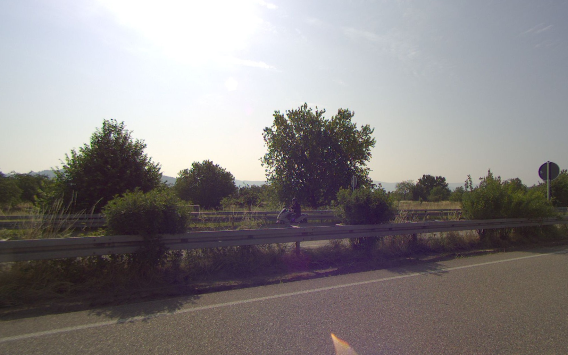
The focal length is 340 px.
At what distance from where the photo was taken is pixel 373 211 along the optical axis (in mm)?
8414

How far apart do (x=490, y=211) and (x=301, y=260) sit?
24.4 feet

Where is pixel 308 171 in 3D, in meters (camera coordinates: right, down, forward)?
(2.29, -0.55, 31.66)

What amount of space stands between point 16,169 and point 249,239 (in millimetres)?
75563

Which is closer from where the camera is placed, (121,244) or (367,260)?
(121,244)

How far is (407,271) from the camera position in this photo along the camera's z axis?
638 cm

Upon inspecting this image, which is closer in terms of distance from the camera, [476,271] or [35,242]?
[35,242]

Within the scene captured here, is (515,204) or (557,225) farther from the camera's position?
(557,225)

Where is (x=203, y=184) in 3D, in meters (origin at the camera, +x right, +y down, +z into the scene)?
(-14.74, 1.18, 63.04)

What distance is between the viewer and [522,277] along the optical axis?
6196 millimetres

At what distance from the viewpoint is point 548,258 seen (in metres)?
8.11

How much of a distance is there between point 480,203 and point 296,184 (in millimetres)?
24259

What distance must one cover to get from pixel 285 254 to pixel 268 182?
24.0 m

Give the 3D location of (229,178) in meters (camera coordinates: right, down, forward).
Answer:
(-10.70, 0.22, 67.10)

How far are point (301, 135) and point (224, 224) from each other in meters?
26.2

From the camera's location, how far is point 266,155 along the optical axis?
35.8m

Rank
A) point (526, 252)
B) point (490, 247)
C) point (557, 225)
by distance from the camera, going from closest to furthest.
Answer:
point (526, 252), point (490, 247), point (557, 225)

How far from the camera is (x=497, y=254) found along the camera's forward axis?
8.42 meters

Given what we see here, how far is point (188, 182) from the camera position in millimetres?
63772

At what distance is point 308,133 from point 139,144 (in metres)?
19.0

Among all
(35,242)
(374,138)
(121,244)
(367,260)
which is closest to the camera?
(35,242)

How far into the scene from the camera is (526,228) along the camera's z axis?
12.5 m

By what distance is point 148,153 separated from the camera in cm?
1851
